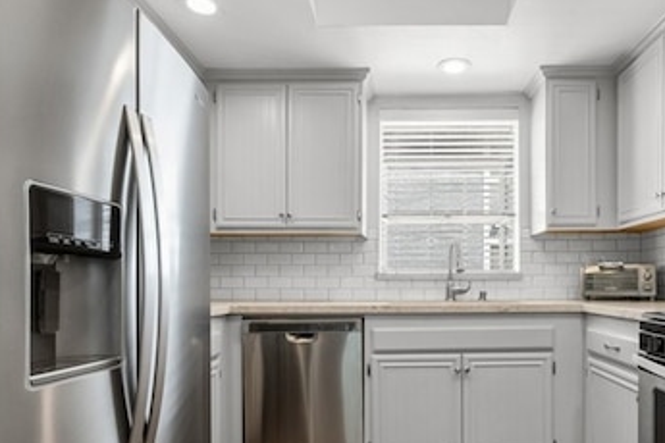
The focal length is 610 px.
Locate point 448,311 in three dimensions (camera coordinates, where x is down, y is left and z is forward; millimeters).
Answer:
(446, -577, 2948)

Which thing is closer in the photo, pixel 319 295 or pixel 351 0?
pixel 351 0

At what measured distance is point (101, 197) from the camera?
1.45 metres

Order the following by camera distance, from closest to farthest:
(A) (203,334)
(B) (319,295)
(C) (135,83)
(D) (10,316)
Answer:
(D) (10,316) < (C) (135,83) < (A) (203,334) < (B) (319,295)

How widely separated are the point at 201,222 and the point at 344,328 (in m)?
1.15

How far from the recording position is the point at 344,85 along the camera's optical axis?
11.6 feet

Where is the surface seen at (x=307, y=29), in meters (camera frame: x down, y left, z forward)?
(-0.89, 0.10, 3.01)

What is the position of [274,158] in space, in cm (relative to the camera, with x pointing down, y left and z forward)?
(-34, 31, 355)

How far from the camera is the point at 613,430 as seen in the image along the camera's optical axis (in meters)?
2.42

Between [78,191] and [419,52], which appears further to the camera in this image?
[419,52]

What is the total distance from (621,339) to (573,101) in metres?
1.52

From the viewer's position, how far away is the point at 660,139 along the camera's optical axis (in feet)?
8.96

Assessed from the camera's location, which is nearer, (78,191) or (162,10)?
(78,191)

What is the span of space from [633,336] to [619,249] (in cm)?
140

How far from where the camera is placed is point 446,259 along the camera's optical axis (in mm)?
3761

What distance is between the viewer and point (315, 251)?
12.4 ft

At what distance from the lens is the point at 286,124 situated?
3560 millimetres

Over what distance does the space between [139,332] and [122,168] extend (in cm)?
40

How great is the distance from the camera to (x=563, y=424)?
2830 mm

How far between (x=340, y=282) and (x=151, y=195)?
224 cm

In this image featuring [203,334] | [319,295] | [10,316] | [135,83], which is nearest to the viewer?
[10,316]

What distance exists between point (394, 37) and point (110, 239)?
6.48ft

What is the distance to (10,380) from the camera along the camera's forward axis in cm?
115
